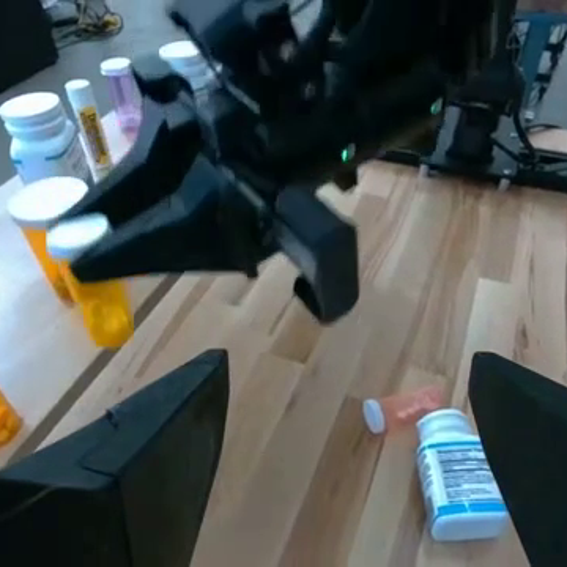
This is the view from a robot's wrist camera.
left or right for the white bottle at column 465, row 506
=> Confirmed: right.
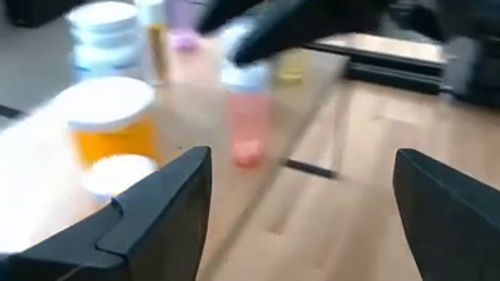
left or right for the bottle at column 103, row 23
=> Confirmed: left.
